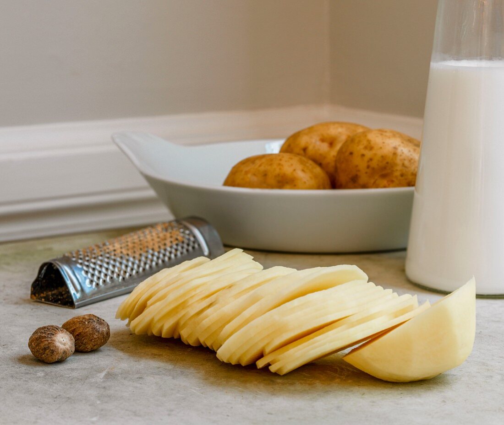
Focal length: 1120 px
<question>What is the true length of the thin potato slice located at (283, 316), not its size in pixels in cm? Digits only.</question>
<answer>8.1</answer>
